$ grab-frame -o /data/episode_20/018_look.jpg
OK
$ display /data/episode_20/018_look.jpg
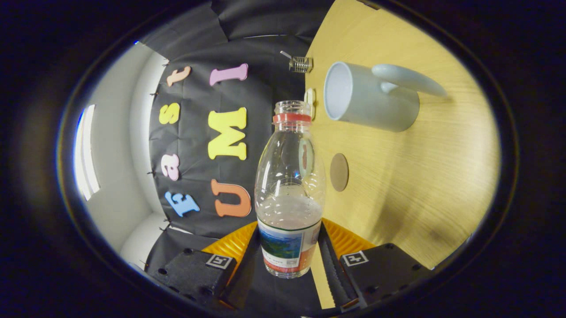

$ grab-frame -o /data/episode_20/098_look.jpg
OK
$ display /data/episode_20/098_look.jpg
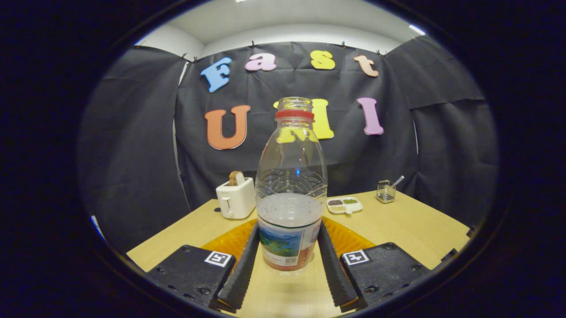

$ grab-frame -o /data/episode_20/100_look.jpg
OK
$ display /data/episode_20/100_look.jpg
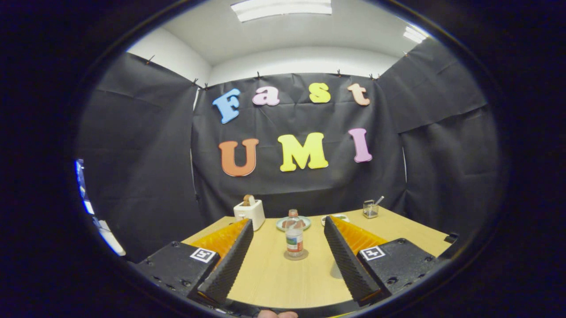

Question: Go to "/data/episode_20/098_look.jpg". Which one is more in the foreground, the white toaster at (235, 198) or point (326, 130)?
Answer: the white toaster at (235, 198)

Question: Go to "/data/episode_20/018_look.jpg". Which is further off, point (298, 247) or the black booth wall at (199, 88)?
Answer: the black booth wall at (199, 88)

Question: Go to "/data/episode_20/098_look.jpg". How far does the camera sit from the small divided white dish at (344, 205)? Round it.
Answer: 61 cm

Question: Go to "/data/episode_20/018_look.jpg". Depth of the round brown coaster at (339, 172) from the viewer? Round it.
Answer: 34 cm

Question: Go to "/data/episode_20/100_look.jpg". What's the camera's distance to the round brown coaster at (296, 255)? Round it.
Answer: 43 cm

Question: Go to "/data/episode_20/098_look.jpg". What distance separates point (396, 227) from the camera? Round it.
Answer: 33 cm

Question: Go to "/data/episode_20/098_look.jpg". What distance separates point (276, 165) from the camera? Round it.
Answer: 11 cm

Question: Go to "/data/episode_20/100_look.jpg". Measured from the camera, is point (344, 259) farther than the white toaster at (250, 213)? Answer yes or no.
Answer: no

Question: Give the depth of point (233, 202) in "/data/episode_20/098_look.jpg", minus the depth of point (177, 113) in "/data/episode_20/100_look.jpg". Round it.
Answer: -31 cm

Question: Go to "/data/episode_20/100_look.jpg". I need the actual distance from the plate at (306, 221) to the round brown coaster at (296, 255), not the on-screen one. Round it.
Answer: 38 cm

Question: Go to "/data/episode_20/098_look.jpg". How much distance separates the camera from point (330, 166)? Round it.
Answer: 82 cm

